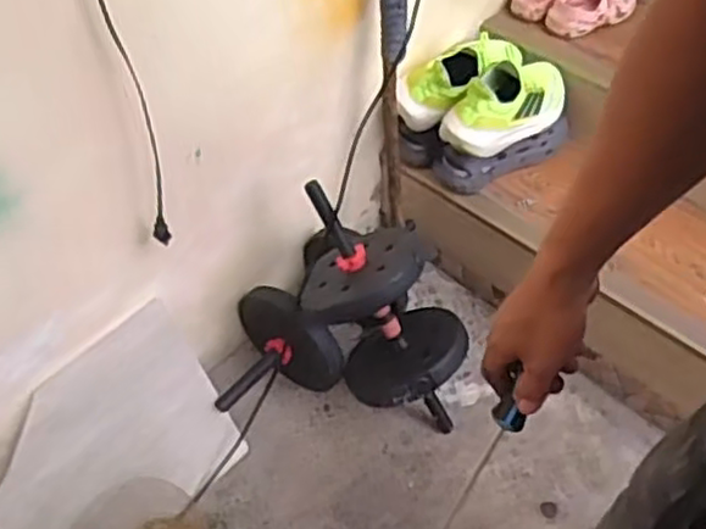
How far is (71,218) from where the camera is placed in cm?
104.7

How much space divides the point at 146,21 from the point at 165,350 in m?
0.529

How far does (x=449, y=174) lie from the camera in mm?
1517

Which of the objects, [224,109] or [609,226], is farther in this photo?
[224,109]

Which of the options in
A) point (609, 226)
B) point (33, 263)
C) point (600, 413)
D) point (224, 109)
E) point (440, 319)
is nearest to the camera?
point (609, 226)

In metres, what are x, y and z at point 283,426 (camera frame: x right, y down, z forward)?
(-0.118, 0.274, 1.446)

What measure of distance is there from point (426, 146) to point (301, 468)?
596 mm

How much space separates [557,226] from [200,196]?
759 millimetres

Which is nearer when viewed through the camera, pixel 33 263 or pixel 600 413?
pixel 33 263

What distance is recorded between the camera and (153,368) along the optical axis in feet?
4.283

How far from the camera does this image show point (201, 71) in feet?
3.647

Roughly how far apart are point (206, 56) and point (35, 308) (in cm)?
38.9

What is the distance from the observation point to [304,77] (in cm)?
127.2

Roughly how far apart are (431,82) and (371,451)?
2.088 ft

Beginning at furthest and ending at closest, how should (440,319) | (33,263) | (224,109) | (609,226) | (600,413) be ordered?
(600,413) → (440,319) → (224,109) → (33,263) → (609,226)

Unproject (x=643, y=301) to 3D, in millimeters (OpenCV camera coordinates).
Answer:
(467, 60, 1350)

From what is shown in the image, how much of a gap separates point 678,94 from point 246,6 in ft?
2.463

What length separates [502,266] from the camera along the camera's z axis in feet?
4.972

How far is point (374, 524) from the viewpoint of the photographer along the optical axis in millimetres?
1355

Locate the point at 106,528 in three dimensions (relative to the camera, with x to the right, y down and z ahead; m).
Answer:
(-0.350, 0.375, 1.218)

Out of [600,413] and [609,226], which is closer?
[609,226]

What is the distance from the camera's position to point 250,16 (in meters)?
1.121

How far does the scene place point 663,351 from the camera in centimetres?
134.9
